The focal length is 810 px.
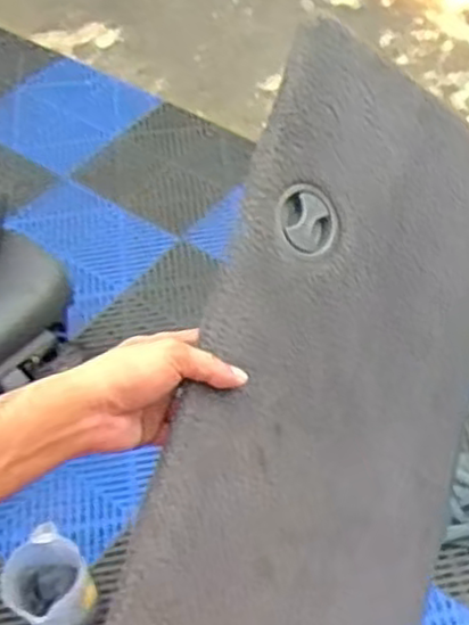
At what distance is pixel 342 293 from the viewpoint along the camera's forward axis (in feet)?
2.054

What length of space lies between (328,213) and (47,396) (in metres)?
0.255

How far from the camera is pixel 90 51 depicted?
7.823ft

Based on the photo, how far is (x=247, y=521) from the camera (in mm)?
568

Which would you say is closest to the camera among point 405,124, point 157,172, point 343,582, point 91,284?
point 343,582

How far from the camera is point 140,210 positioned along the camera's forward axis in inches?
84.15

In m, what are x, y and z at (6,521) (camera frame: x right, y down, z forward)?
(-0.411, 0.380, 1.523)

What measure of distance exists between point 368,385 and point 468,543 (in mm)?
886

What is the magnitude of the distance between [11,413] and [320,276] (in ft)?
0.810

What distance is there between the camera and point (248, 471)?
1.877 ft

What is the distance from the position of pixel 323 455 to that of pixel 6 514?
107.5 centimetres

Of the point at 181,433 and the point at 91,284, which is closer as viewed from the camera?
the point at 181,433

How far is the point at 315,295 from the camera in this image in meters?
0.613

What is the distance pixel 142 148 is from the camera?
2.131 metres

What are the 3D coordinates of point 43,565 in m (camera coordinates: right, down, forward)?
(-0.314, 0.420, 1.393)

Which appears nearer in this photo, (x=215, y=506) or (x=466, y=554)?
(x=215, y=506)

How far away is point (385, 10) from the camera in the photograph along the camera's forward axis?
94.05 inches

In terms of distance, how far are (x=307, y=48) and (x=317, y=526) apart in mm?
361

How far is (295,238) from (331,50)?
0.154 m

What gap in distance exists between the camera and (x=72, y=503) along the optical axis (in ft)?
5.047

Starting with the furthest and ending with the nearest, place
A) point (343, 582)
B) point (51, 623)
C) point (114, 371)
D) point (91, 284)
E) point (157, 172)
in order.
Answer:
point (157, 172), point (91, 284), point (51, 623), point (343, 582), point (114, 371)

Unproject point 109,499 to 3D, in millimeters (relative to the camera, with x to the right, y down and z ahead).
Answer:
(-228, 346, 1541)

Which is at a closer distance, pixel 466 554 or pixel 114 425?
pixel 114 425
